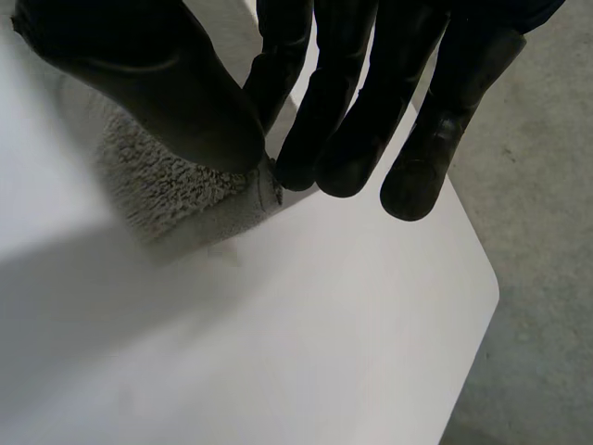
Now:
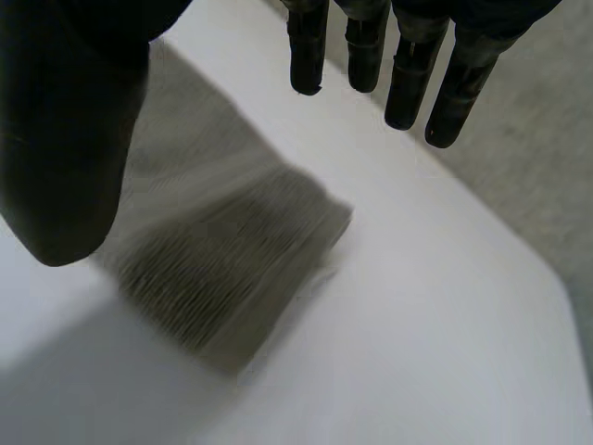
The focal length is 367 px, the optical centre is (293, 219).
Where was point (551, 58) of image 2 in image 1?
[562, 101]
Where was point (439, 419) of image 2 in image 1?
[341, 327]
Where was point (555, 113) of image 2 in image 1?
[548, 149]
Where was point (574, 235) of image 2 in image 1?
[524, 256]
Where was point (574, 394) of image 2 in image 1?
[458, 362]
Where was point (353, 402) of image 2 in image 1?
[286, 291]
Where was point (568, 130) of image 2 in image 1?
[552, 167]
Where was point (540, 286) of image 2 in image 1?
[477, 286]
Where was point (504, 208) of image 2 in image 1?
[478, 215]
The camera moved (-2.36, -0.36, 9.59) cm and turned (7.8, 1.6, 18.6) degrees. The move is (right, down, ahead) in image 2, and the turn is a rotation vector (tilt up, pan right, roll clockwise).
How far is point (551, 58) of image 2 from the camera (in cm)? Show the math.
Same point in image 1: (562, 101)
Lens distortion: small
With the camera's turn undone = (562, 101) rotated by (-7.8, -1.6, -18.6) degrees = (494, 83)
Disparity in x = 494 - 551 = -57 px
Pixels from centre = 494 - 293 = 201 px
Depth = (focal length × move right - pixels from centre × move ahead) / disparity = (367 × (-2.36) - 201 × 9.59) / (-57) = (-866.12 - 1927.59) / (-57) = -2793.71 / (-57) = 49.0 cm
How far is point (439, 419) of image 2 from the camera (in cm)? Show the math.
Same point in image 1: (341, 327)
Lens distortion: small
With the camera's turn undone = (341, 327) rotated by (-7.8, -1.6, -18.6) degrees = (374, 362)
Disparity in x = 374 - 439 = -65 px
Pixels from centre = 374 - 293 = 81 px
Depth = (focal length × move right - pixels from centre × move ahead) / disparity = (367 × (-2.36) - 81 × 9.59) / (-65) = (-866.12 - 776.79) / (-65) = -1642.91 / (-65) = 25.3 cm
